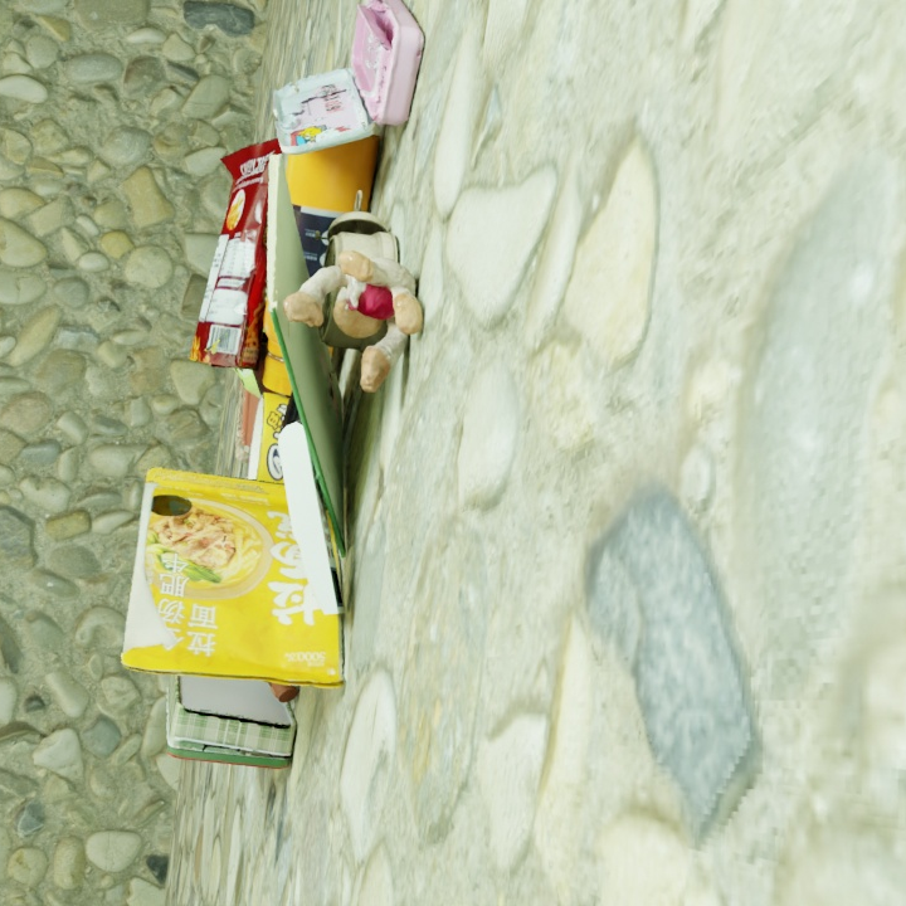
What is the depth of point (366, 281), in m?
0.727
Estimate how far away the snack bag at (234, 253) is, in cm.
106.0
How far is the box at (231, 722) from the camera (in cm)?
111.8
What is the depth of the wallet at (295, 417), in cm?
94.6
